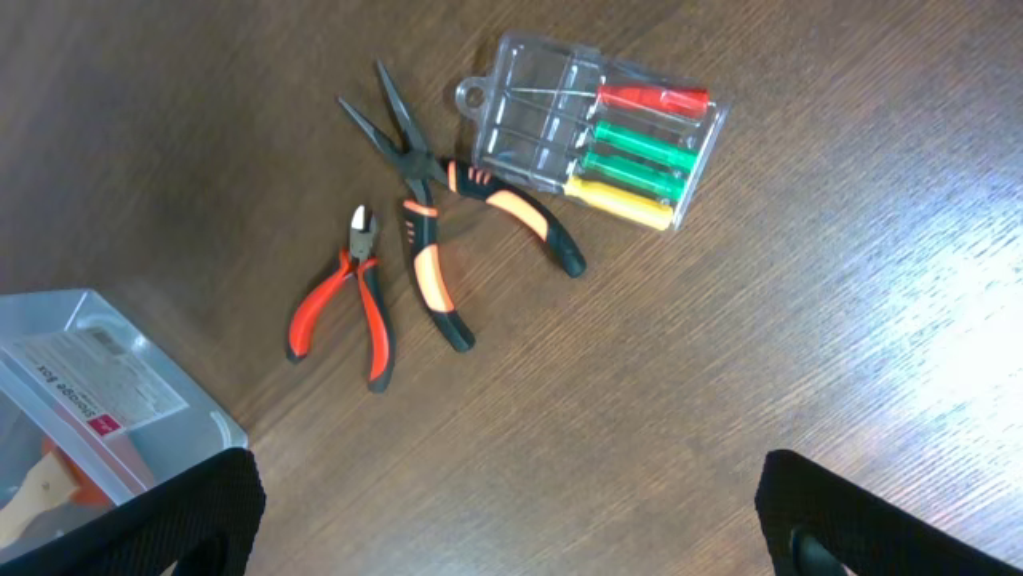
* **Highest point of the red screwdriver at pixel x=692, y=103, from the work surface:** 0.7 in
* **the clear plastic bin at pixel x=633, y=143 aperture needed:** 2.8 in
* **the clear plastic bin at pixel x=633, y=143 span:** 5.3 in
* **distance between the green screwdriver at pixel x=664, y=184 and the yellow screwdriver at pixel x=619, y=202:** 0.9 in
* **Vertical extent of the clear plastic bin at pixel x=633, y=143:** 0.9 in
